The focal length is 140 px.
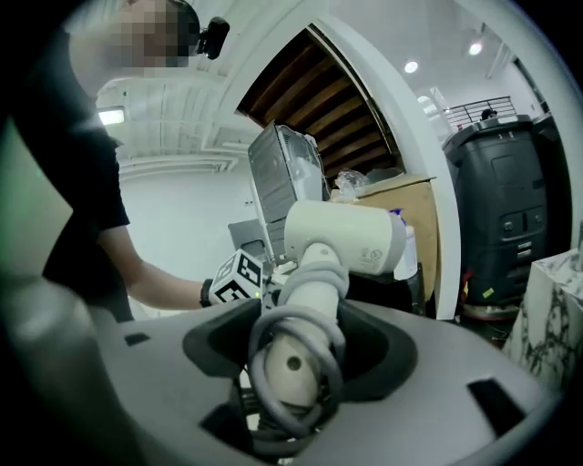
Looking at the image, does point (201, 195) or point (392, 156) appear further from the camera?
point (201, 195)

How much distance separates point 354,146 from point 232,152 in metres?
2.079

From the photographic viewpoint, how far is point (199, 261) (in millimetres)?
2063

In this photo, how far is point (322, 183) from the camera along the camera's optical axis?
1218 millimetres

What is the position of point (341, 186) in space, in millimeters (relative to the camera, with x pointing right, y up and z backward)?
(228, 227, -644)

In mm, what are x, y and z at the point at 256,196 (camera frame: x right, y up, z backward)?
(-905, 837, -3094)

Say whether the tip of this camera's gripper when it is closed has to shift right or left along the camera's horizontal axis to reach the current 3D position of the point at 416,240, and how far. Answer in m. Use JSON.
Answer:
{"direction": "right", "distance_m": 0.397}

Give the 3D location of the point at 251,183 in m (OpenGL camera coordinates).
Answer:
(-1.020, 1.145, -3.062)

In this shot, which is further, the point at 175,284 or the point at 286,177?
the point at 286,177

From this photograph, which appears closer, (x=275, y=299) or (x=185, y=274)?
(x=275, y=299)

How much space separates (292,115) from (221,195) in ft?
6.408

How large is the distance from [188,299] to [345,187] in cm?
70.8

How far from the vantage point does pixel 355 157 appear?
200.2 centimetres

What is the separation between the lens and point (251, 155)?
1.283 metres

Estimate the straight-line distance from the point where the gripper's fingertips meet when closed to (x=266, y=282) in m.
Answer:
0.160

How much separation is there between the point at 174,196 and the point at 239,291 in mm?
2760

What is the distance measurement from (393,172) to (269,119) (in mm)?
1697

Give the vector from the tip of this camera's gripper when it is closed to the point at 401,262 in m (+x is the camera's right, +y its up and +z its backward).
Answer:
(0.301, -0.033, -0.215)

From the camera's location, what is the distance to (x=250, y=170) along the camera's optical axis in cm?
306.3

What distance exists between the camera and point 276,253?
1.345 meters

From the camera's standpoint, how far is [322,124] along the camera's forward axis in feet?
5.093

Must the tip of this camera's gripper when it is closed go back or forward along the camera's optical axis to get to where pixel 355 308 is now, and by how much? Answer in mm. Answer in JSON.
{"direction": "back", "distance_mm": 23}

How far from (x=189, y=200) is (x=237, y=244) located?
119.9 cm

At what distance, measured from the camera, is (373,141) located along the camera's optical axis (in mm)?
1586

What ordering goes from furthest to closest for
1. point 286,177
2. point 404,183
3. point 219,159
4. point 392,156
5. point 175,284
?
point 219,159 > point 392,156 > point 286,177 > point 404,183 > point 175,284

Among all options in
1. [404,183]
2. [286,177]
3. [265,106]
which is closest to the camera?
[404,183]

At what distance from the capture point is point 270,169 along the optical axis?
1143mm
